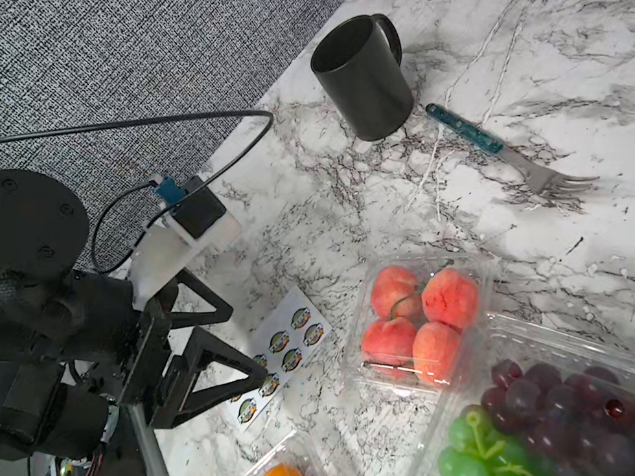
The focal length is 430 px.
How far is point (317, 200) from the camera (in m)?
0.517
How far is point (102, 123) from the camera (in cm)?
68.1
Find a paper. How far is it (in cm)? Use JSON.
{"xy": [286, 342], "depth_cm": 42.4}
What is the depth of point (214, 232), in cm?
30.9
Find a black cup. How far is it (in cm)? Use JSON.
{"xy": [356, 62], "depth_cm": 43.5}
